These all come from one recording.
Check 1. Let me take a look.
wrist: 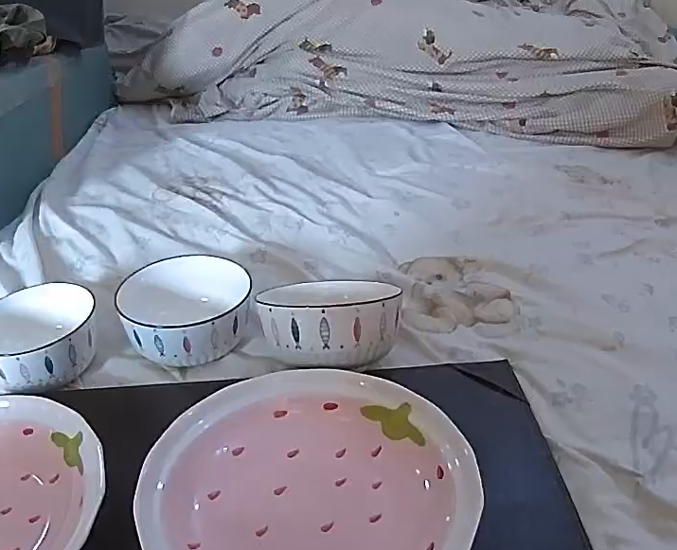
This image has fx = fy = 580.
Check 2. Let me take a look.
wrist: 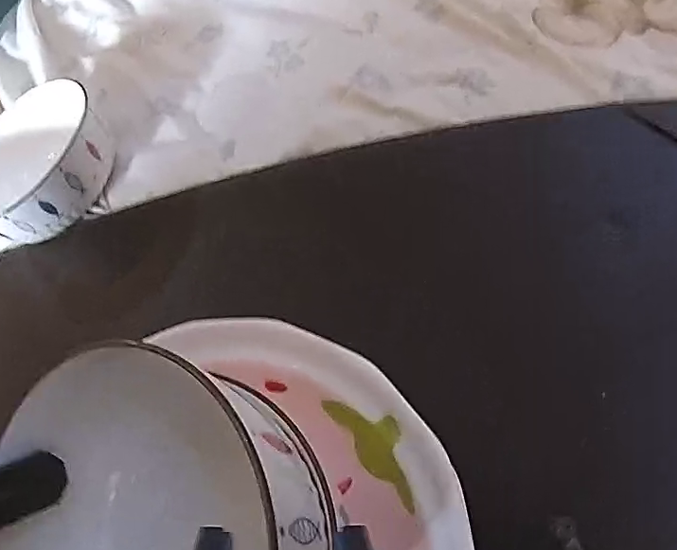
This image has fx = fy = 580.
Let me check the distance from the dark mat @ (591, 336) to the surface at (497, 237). 2.4 inches
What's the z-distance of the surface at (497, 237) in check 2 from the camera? 9.9 inches
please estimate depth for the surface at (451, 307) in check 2 9.6 inches
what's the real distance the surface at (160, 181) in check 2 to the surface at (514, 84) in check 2 8.2 inches
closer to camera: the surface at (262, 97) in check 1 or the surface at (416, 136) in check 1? The surface at (416, 136) in check 1
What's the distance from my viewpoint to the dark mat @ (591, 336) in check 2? 8.6 inches
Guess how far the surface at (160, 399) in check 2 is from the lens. 6.1 inches
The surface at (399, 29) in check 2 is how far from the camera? 13.0 inches
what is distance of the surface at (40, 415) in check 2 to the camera 6.2 inches
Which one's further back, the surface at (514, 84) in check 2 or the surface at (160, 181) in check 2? The surface at (160, 181) in check 2
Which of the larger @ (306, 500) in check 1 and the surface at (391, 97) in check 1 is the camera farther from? The surface at (391, 97) in check 1
